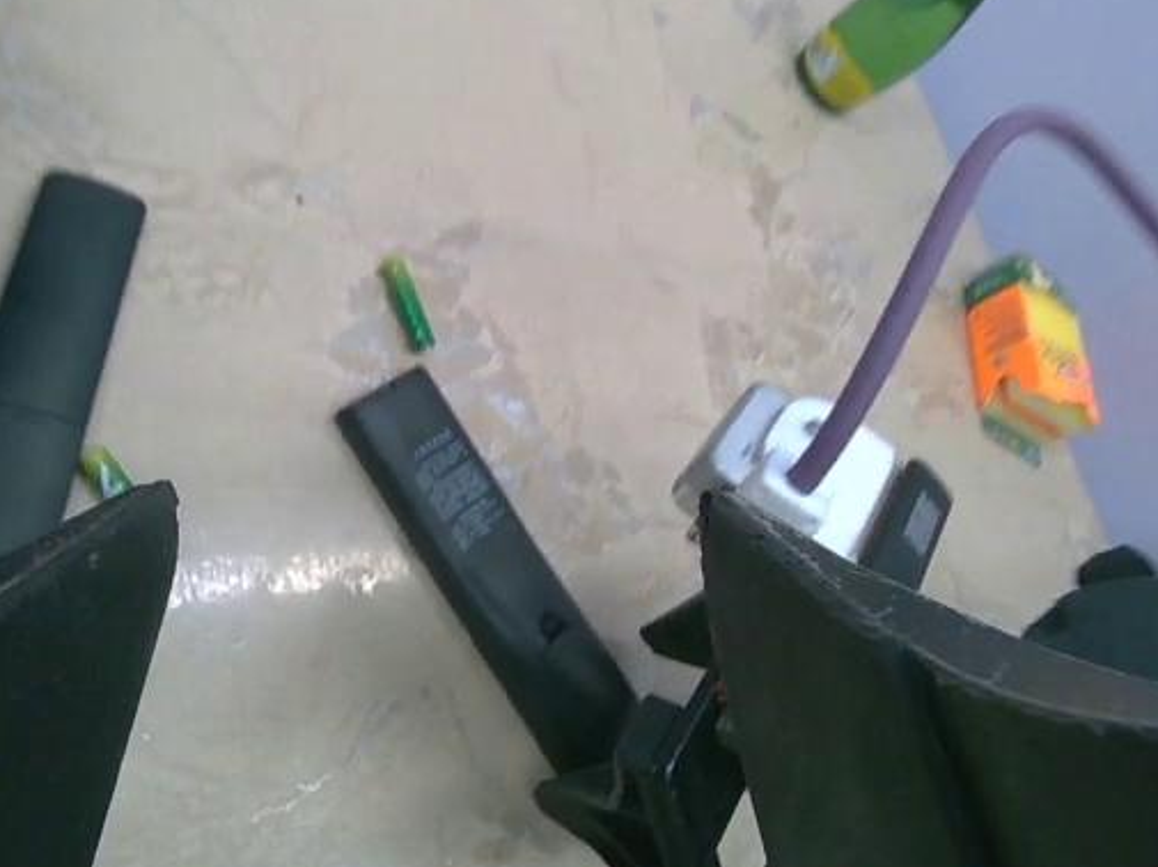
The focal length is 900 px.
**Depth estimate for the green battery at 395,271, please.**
39.5cm

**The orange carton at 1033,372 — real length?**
13.7cm

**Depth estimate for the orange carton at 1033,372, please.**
61.5cm

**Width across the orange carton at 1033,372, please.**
8.4cm

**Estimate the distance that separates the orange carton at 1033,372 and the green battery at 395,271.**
47.6cm

